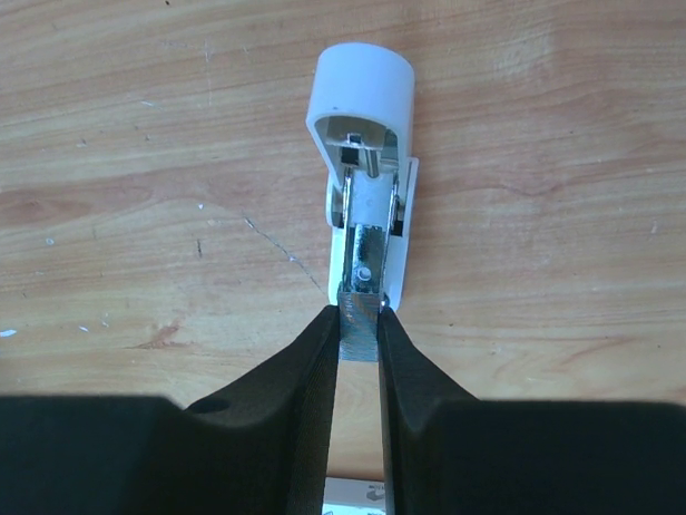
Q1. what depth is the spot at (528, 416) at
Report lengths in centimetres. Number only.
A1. 3.2

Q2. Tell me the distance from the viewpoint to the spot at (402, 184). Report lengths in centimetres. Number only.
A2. 14.5

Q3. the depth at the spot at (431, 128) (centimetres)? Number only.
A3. 16.2

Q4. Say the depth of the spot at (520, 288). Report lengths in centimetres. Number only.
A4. 17.5

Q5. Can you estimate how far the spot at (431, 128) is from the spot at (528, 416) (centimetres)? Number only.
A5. 14.2

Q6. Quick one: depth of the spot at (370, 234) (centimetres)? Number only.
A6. 15.3

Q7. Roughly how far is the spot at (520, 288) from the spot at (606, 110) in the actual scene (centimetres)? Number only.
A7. 6.8

